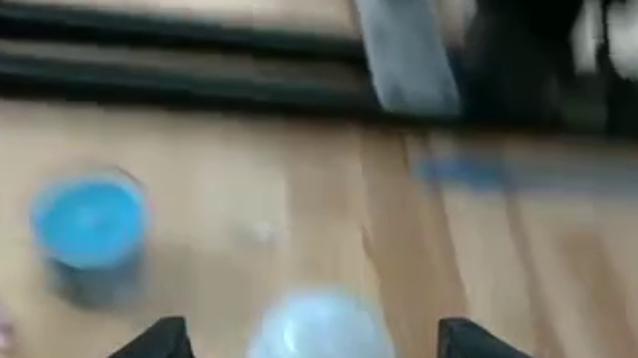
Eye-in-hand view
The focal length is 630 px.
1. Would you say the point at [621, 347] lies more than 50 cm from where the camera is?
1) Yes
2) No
2) No
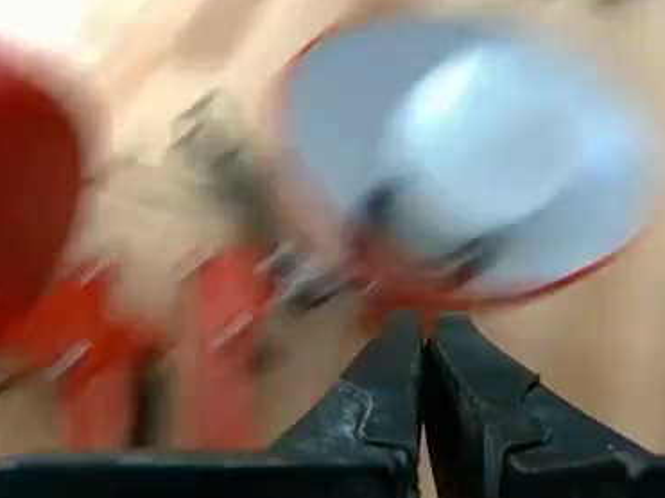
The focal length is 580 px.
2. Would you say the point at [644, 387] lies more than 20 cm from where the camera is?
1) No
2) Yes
2) Yes
